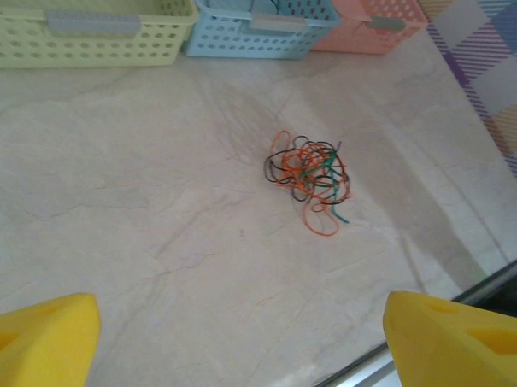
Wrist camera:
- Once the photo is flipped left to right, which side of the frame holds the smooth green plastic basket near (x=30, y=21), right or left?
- Right.
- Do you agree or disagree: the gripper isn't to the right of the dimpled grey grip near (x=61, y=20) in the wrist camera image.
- Disagree.
